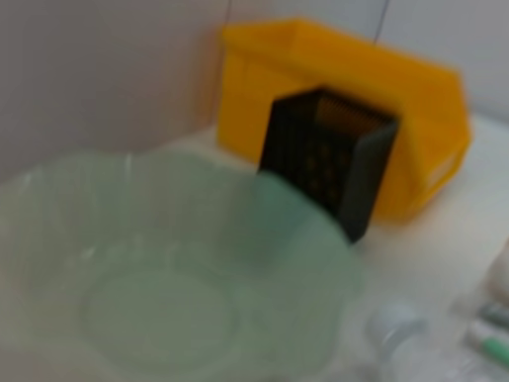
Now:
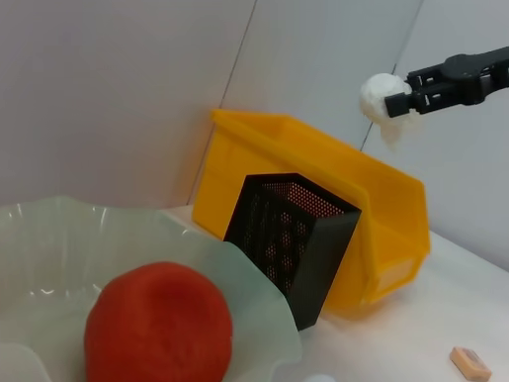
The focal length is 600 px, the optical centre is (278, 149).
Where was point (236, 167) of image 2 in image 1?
[254, 85]
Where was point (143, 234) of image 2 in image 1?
[176, 178]
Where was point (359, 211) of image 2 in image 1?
[398, 119]
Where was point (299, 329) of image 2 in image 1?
[351, 243]
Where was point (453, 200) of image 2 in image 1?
[481, 75]
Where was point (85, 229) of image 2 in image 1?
[115, 183]
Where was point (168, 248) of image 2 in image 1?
[204, 189]
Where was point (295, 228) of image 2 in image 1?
[334, 150]
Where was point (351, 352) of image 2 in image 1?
[407, 260]
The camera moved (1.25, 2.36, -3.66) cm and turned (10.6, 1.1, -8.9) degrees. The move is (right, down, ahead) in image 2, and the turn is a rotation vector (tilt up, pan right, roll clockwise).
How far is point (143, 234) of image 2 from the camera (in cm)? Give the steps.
Same point in image 1: (176, 178)
Lens distortion: small
With the camera's turn undone = (176, 178) rotated by (-10.6, -1.1, 8.9) degrees = (149, 274)
Parallax in y = 274 - 234 = 40 px
Pixels from centre = 274 - 149 = 125 px
Depth = (focal length * move down - pixels from centre * move ahead) / parallax = (600 * 2.36 - 125 * (-3.66)) / 40 = (1416 - (-457.5)) / 40 = 1873.5 / 40 = 46.8 cm
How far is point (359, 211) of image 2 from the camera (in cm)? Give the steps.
Same point in image 1: (398, 119)
Lens distortion: small
With the camera's turn undone = (398, 119) rotated by (-10.6, -1.1, 8.9) degrees = (382, 248)
Parallax in y = 248 - 211 = 37 px
Pixels from centre = 248 - 149 = 99 px
Depth = (focal length * move down - pixels from centre * move ahead) / parallax = (600 * 2.36 - 99 * (-3.66)) / 37 = (1416 - (-362.34)) / 37 = 1778.34 / 37 = 48.1 cm
